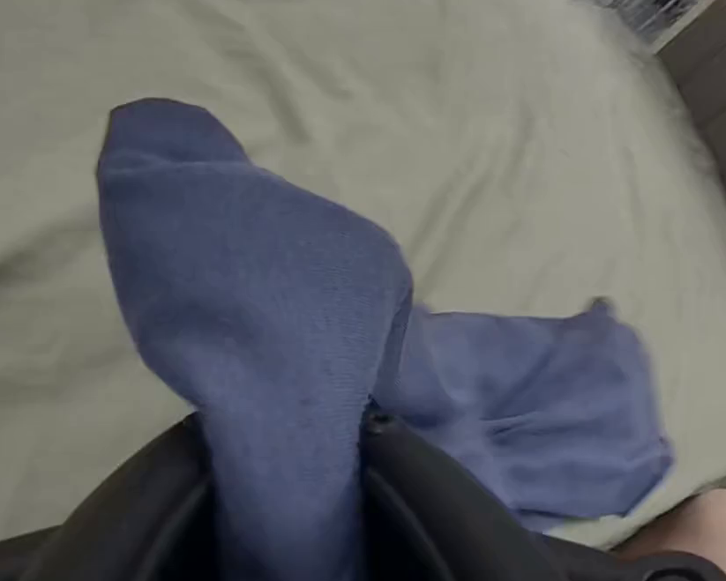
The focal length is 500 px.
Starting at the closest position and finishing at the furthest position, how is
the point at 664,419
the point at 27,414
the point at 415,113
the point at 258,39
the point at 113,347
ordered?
the point at 27,414, the point at 113,347, the point at 258,39, the point at 415,113, the point at 664,419

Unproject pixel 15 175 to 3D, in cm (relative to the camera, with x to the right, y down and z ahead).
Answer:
(-15.4, -4.5, 18.2)

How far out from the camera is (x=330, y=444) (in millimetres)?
87

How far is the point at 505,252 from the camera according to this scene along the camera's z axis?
375 mm

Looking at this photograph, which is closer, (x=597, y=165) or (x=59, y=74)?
(x=59, y=74)

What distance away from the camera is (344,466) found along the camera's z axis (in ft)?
0.285

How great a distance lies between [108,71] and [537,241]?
1.139 feet

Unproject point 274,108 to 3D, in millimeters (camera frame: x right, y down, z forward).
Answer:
(-53, -111, 287)

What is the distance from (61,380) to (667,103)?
4.414 feet

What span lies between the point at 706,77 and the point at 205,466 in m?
1.561

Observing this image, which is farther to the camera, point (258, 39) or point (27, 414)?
point (258, 39)

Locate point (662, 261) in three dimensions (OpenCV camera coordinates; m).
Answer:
(0.397, -0.019, 0.596)

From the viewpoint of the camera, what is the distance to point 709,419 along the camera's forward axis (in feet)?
1.780

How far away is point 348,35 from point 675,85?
1.317m

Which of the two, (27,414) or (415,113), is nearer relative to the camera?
(27,414)

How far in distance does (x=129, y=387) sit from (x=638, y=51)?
56.55 inches

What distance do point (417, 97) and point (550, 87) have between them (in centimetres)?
29.8

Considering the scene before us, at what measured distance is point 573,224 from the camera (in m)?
0.464

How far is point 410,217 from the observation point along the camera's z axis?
322mm

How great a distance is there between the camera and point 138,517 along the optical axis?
0.221ft

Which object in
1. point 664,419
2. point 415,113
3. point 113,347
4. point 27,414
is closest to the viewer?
point 27,414

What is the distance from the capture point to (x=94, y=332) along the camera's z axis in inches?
7.35

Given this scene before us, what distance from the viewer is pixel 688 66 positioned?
1.174 meters
